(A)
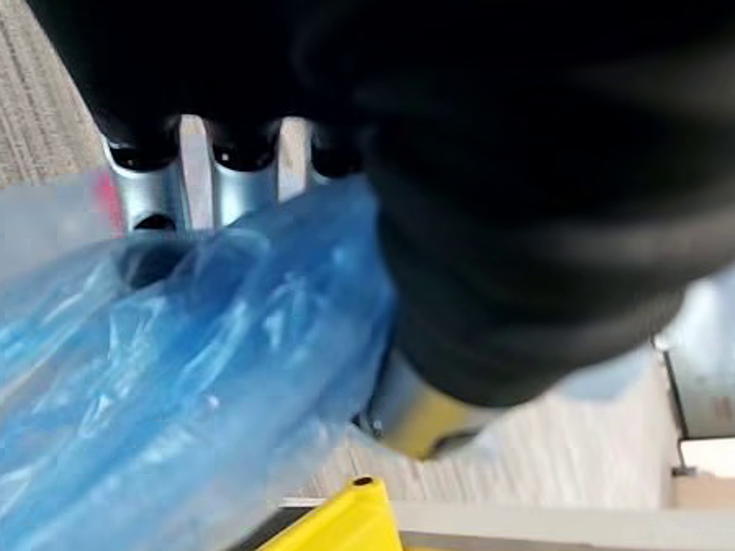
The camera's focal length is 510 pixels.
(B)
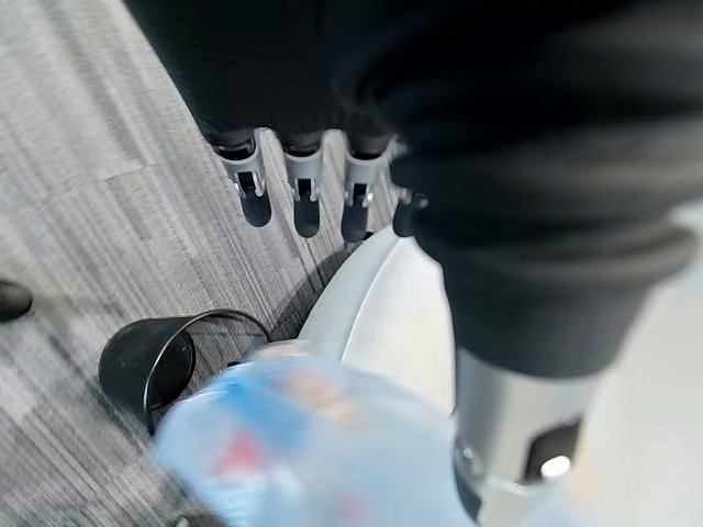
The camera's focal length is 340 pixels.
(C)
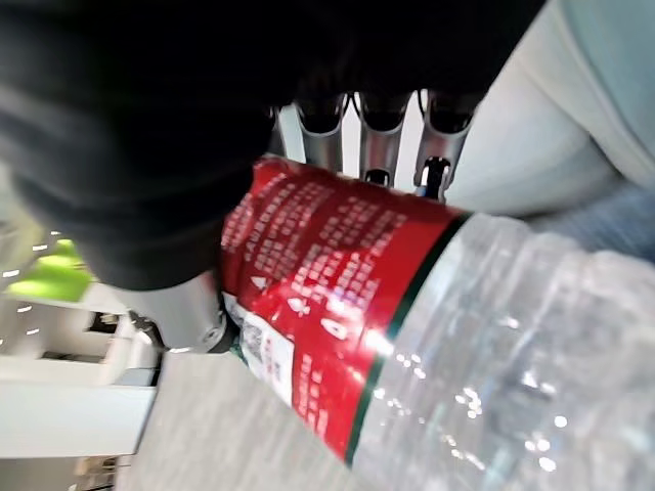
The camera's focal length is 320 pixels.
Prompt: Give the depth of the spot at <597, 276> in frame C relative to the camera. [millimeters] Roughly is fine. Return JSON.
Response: {"estimate_mm": 61}

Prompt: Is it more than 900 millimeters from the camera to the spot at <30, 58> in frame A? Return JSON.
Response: {"estimate": false}

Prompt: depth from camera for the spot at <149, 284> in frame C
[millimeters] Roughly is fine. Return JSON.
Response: {"estimate_mm": 74}

